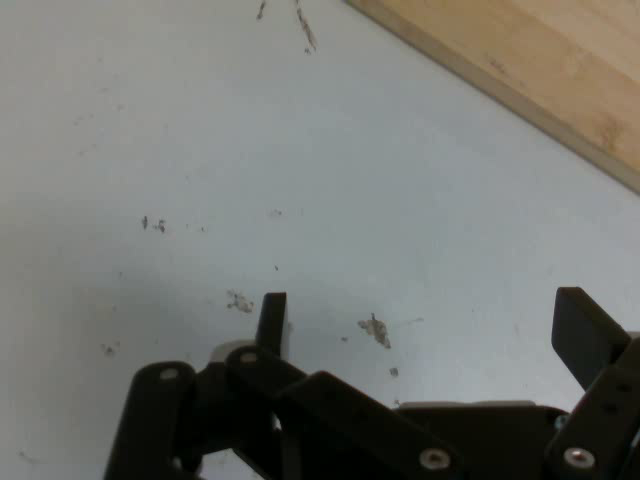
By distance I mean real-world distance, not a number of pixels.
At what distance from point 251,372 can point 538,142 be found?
0.275 metres

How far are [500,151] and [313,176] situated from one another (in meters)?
0.108

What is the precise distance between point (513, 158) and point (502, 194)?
0.023 meters

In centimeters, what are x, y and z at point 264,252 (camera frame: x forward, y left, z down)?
(32.1, 3.0, 0.7)

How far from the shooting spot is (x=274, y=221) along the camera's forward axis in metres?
0.325

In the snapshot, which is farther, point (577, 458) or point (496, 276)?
point (496, 276)

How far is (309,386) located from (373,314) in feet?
0.679

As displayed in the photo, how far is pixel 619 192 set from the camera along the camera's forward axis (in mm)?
348

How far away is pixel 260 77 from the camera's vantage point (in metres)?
0.343

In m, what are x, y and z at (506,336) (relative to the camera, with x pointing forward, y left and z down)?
(0.324, -0.099, 0.052)

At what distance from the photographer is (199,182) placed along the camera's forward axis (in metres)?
0.326

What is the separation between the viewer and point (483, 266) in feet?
1.085

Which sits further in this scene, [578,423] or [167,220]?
[167,220]

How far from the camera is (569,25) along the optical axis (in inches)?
13.87

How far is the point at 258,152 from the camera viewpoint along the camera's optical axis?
1.092 feet

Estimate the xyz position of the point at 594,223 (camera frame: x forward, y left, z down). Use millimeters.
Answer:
(341, -153, -9)

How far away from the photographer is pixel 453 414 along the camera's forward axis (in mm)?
116

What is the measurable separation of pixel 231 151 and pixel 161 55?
0.224 ft

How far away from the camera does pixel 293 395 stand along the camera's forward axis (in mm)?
113

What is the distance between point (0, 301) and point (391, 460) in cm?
27.0

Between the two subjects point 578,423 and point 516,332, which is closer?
point 578,423
